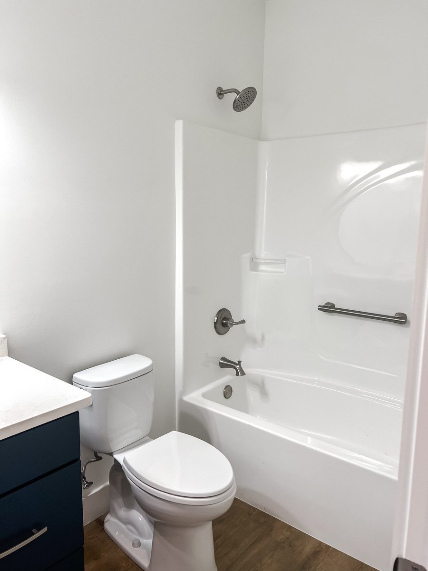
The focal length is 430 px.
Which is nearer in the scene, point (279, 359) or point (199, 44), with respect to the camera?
point (199, 44)

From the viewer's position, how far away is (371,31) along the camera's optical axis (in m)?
2.21

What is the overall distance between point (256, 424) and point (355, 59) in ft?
6.40

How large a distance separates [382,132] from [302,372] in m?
1.40

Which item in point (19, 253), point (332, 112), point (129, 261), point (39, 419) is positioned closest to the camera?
point (39, 419)

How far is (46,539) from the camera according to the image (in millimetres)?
1151

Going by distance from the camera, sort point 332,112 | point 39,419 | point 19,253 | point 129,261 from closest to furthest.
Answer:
point 39,419 → point 19,253 → point 129,261 → point 332,112

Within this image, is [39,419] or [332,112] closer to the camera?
[39,419]

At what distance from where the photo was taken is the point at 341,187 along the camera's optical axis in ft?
7.80

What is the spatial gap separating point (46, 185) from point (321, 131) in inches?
62.5

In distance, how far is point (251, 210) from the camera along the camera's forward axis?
2648 millimetres

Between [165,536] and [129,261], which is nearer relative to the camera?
[165,536]

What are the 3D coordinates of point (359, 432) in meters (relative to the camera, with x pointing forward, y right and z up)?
(2.30, 0.78, -0.79)

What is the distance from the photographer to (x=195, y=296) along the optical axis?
7.50ft

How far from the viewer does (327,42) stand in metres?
2.38

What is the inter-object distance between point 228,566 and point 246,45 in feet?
8.62

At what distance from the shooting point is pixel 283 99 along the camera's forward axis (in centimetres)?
259

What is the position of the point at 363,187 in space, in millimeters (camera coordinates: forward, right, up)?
(2305, 803, 525)

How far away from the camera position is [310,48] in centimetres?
244

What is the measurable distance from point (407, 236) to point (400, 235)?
4cm

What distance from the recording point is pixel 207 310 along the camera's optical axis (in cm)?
238

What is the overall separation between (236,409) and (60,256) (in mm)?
1411

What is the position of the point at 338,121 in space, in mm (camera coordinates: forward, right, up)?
(2387, 694, 914)
